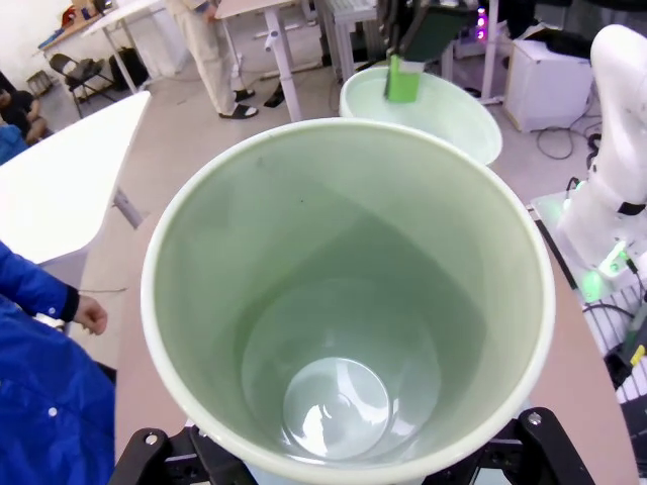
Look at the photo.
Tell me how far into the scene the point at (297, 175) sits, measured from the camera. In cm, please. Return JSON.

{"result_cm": 12}

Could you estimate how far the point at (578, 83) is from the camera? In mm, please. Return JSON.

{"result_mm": 1549}

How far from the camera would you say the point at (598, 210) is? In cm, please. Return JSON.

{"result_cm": 47}

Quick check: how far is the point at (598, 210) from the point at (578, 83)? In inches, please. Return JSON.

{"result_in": 67}

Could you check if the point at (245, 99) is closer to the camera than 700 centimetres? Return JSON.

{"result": true}

